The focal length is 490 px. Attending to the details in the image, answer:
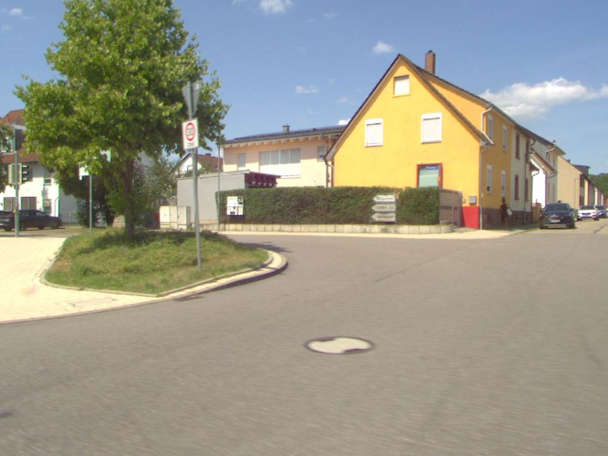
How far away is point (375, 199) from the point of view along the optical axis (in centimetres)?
2505

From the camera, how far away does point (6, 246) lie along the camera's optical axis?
17620 millimetres

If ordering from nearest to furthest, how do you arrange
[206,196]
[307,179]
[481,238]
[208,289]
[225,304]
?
[225,304] → [208,289] → [481,238] → [206,196] → [307,179]

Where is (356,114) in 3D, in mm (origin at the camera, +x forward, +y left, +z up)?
(30407, -3185, 6676)

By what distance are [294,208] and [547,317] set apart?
2110cm

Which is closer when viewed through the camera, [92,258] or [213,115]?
[92,258]

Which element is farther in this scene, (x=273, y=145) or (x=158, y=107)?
(x=273, y=145)

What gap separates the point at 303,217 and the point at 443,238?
26.2 feet

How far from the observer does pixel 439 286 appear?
372 inches

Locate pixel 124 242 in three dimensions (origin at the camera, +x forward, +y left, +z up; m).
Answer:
(14.19, 5.26, -0.39)

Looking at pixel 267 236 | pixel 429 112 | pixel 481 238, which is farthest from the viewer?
pixel 429 112

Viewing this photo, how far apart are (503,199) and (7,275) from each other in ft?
82.3

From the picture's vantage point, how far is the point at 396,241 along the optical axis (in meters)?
20.7

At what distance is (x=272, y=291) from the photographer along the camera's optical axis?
929cm

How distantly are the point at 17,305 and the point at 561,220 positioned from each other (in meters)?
30.1

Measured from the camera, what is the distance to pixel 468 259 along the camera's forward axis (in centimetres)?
1386

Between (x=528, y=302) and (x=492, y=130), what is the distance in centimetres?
2338

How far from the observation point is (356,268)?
40.5 feet

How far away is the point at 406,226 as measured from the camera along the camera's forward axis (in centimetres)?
2411

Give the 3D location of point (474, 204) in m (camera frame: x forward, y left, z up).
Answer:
(26.95, -9.08, 1.20)

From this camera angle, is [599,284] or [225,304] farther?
[599,284]

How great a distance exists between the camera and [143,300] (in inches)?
342

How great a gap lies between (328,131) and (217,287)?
26.1 metres
